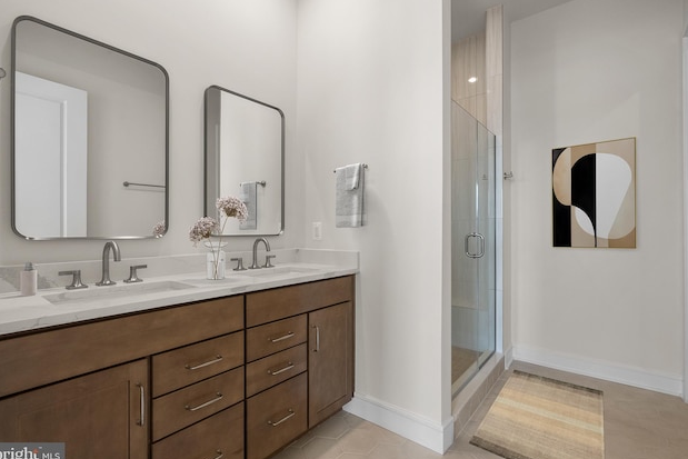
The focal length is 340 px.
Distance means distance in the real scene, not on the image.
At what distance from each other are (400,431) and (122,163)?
6.74 feet

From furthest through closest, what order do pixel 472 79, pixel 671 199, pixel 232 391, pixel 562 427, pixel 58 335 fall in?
pixel 472 79 > pixel 671 199 > pixel 562 427 > pixel 232 391 > pixel 58 335

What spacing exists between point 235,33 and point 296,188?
3.43 feet

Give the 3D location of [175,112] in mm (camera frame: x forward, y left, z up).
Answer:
(1826, 907, 626)

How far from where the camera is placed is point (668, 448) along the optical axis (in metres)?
1.83

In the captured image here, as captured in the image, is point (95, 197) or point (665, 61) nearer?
point (95, 197)

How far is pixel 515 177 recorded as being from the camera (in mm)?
3123

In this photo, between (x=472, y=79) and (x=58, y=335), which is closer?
(x=58, y=335)

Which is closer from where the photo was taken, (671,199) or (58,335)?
(58,335)

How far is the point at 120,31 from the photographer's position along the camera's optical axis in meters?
1.62

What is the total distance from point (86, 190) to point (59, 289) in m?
0.44

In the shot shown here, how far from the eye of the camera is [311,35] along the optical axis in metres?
2.47

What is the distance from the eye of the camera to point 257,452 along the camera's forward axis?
4.99 feet

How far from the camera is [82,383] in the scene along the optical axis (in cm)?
101

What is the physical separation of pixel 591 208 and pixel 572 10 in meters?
1.67

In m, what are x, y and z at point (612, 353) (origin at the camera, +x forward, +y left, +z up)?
(2.67, -2.12, -0.98)

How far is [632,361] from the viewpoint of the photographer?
2.59 m

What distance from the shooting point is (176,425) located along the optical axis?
4.04 feet

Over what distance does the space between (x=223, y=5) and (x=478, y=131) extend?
1.89 meters

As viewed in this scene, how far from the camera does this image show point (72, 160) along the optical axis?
1461mm

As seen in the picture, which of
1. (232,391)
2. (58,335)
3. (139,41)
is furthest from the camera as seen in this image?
(139,41)

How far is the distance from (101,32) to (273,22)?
115cm

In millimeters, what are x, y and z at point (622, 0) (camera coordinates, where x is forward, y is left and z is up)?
(2638, -2159, 1771)
